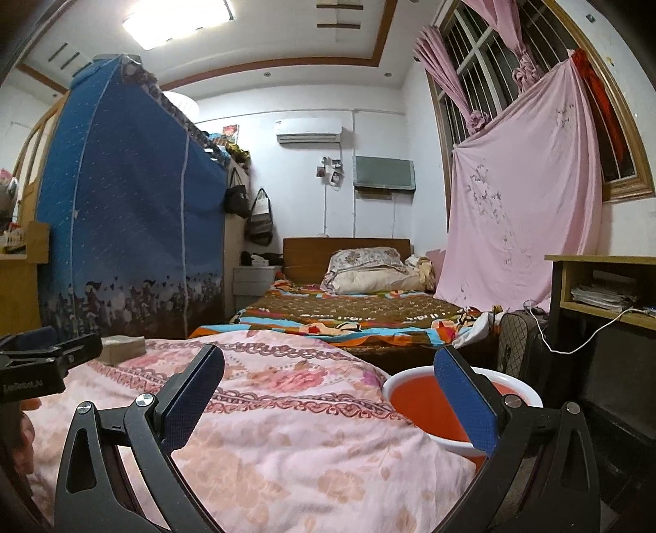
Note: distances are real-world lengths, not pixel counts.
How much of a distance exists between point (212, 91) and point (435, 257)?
366.0cm

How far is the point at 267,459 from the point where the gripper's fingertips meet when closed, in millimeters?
132

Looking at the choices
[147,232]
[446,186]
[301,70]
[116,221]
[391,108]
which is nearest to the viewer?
[116,221]

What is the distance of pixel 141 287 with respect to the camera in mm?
951

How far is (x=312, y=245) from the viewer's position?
2.766 m

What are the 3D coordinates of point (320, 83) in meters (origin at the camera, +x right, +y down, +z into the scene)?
(-0.073, -2.605, 2.754)

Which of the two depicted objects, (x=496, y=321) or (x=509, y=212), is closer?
(x=496, y=321)

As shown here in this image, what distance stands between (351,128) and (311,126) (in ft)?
1.693

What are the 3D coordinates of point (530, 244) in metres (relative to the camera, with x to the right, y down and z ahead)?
(1.038, -0.146, 0.957)

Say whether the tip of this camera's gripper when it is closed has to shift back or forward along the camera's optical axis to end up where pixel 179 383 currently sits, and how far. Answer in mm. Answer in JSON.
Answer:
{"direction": "back", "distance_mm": 55}

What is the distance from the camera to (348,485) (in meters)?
0.141

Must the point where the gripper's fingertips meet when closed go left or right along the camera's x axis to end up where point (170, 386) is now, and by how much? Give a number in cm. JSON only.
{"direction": "left", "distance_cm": 5.7}

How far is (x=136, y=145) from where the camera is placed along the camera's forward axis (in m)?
0.816

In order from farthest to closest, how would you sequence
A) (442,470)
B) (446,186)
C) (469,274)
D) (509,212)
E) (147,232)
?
(446,186)
(469,274)
(509,212)
(147,232)
(442,470)

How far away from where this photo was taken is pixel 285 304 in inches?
64.23

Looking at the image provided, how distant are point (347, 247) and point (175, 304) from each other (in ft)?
6.308

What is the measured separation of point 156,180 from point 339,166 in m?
2.212

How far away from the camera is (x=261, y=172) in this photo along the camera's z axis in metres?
2.812

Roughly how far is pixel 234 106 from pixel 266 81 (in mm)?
559

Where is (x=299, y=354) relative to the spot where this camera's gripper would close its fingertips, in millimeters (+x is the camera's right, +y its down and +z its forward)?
(-45, 102, 284)

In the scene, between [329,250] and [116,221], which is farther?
[329,250]

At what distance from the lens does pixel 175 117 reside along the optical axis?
109.4 cm

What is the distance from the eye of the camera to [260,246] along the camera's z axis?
2809 millimetres

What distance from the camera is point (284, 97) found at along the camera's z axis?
9.056 feet

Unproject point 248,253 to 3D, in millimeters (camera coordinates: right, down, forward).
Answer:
(-829, -219, 2629)

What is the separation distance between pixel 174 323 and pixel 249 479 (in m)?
1.341
